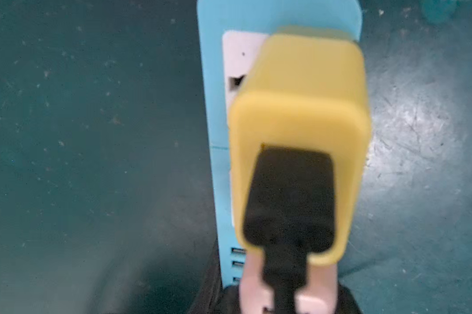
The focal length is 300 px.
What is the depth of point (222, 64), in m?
0.091
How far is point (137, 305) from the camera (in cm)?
24.6
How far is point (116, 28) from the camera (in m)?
0.133
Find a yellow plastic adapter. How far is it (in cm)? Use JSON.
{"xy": [300, 106], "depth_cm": 5.9}
